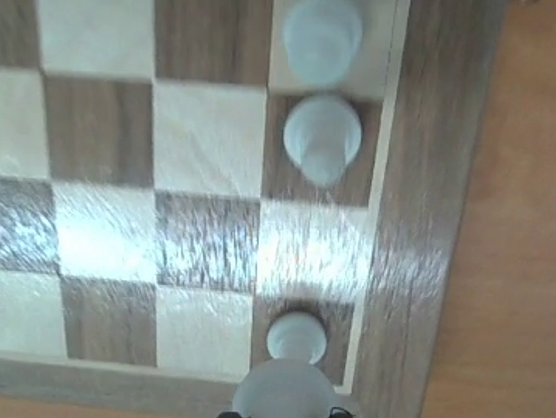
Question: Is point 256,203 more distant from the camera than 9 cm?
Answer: Yes.

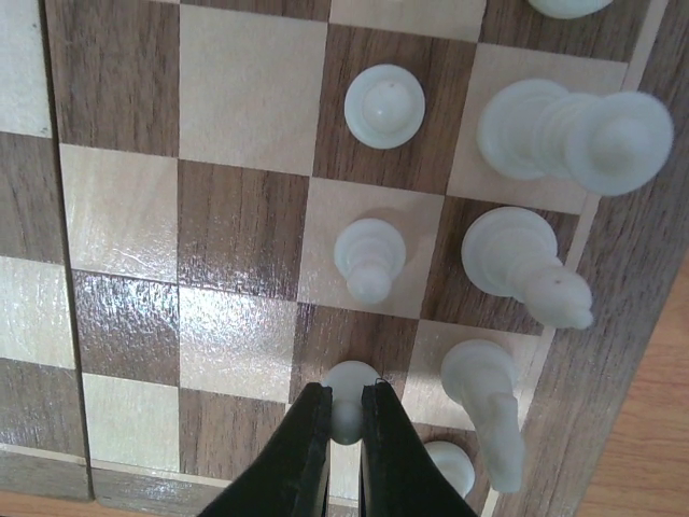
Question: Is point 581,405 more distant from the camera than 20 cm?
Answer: No.

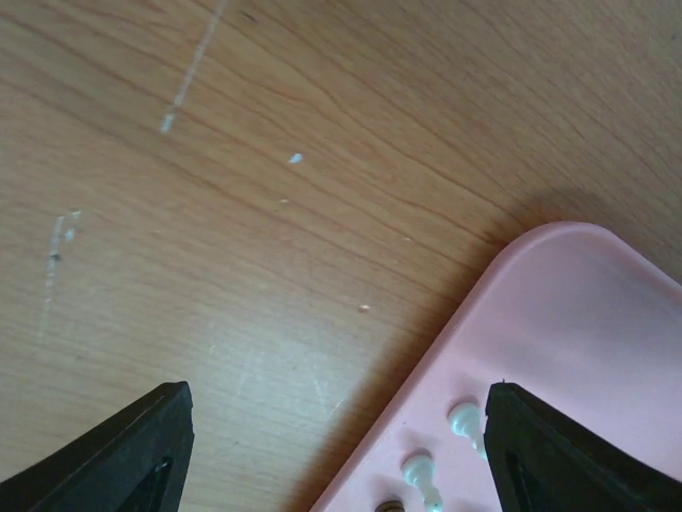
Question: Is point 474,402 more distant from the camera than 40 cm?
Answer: No.

